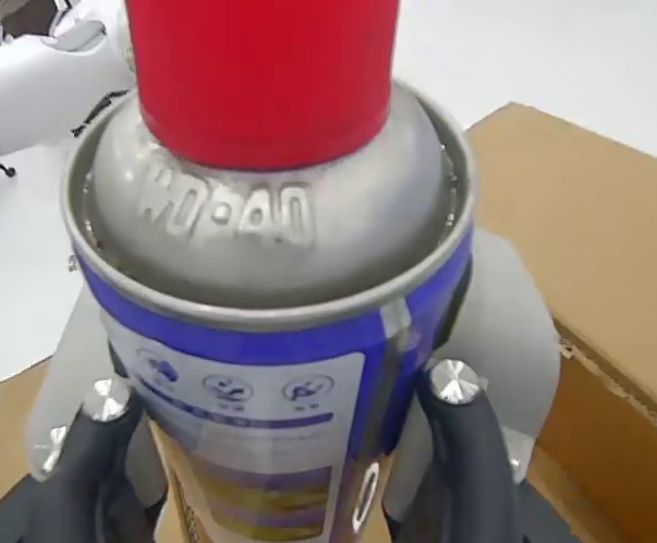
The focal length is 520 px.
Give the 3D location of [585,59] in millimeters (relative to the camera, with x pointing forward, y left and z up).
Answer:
(2048, -995, 830)

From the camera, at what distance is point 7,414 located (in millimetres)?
361

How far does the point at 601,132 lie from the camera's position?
170.3cm

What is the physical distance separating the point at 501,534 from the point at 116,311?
60 mm

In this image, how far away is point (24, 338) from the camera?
5.317ft

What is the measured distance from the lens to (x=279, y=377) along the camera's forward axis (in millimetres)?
72

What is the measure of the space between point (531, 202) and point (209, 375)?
32.3 centimetres

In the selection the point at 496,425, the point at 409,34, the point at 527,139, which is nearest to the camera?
the point at 496,425

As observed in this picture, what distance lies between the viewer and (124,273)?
0.222 ft

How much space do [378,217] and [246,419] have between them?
0.037 meters

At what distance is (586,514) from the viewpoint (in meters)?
0.361

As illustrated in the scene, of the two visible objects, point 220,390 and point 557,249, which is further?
point 557,249

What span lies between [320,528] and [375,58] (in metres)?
0.096

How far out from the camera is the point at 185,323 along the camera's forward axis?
0.214ft

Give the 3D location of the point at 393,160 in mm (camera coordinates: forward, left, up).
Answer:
(71, -8, 15)

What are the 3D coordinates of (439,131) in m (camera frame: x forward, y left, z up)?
(0.086, -0.017, 0.023)

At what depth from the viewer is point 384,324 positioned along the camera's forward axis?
0.229 ft

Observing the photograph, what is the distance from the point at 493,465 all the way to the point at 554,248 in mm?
272

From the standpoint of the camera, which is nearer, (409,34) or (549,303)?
(549,303)

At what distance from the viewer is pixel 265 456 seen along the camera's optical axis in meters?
0.086

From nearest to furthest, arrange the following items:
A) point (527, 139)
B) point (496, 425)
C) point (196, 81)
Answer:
point (196, 81)
point (496, 425)
point (527, 139)

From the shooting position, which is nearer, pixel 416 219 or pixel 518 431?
pixel 416 219

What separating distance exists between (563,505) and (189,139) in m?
0.398
